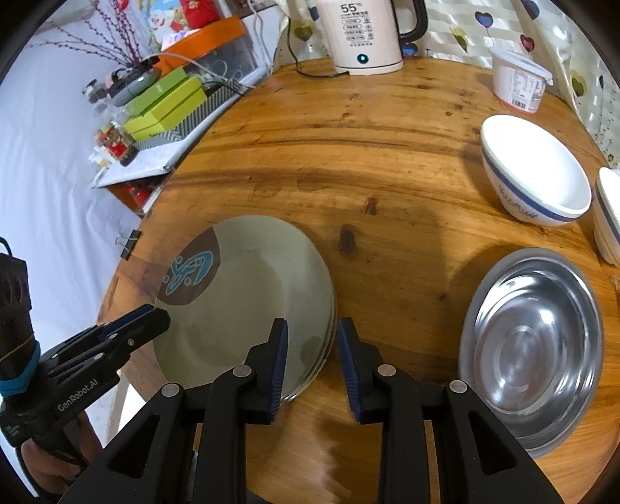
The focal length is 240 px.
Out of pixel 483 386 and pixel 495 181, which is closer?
pixel 483 386

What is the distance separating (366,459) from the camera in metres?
0.112

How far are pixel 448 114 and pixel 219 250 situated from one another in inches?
12.49

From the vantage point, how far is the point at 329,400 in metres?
0.138

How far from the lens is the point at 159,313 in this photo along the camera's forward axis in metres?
0.147

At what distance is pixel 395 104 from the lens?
0.853 ft

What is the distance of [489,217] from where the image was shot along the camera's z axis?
6.20 inches

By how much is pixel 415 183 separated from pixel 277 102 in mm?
306

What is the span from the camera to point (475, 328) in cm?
10.1

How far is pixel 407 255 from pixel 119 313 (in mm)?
343

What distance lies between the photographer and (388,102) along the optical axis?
0.268m

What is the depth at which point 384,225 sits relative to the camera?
184 mm

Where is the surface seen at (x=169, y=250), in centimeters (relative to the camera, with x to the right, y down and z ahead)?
(-16.8, -1.6, 25.1)

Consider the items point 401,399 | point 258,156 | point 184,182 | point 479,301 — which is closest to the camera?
point 401,399

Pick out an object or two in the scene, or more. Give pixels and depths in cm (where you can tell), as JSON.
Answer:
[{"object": "plates", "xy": [247, 294], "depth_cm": 15.6}, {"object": "steel bowl", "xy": [531, 349]}]

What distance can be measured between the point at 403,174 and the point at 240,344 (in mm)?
200

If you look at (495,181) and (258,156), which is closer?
(495,181)

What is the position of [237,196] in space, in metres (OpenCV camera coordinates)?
(-0.081, -0.075, 0.253)
